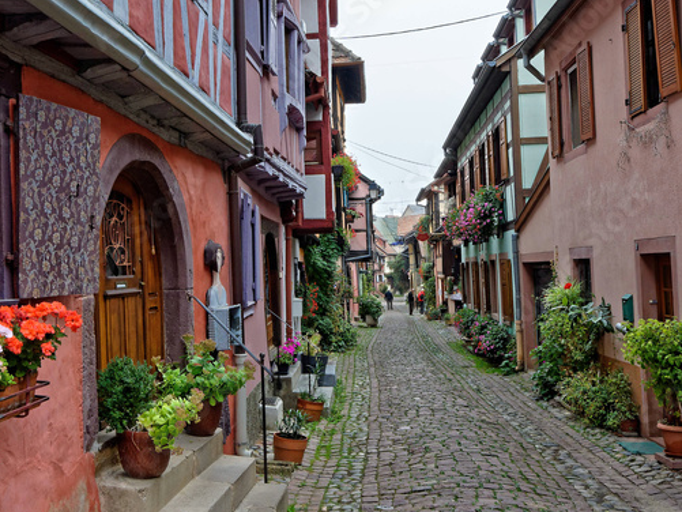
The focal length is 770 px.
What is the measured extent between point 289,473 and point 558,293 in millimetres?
5493

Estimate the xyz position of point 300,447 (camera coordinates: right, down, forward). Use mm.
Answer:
(-421, 1881, 7577)

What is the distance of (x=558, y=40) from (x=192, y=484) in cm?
888

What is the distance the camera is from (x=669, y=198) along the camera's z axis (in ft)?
26.7

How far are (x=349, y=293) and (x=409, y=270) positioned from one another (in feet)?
126

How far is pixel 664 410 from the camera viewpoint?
8456mm

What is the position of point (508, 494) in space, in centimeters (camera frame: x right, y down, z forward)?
(134, 196, 653)

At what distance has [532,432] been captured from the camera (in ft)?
30.8

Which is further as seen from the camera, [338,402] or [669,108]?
[338,402]

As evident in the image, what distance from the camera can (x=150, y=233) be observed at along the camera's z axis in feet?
20.7

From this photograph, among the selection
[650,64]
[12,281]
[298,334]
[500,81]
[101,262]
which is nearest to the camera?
[12,281]

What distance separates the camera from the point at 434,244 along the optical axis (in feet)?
105

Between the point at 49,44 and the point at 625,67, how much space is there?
7.20 meters

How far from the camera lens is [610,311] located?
1012 cm

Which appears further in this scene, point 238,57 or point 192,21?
point 238,57

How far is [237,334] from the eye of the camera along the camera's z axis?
24.6 feet

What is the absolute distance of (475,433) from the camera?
29.9 ft

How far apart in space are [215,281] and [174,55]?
8.23 ft

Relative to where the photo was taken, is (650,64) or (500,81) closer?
(650,64)

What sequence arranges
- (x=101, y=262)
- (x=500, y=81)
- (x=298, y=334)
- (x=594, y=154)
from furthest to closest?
1. (x=500, y=81)
2. (x=298, y=334)
3. (x=594, y=154)
4. (x=101, y=262)

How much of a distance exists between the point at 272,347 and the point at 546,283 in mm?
5659

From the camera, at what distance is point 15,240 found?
366cm

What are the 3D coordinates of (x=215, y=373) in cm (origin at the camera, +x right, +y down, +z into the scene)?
(-94, 88, 565)
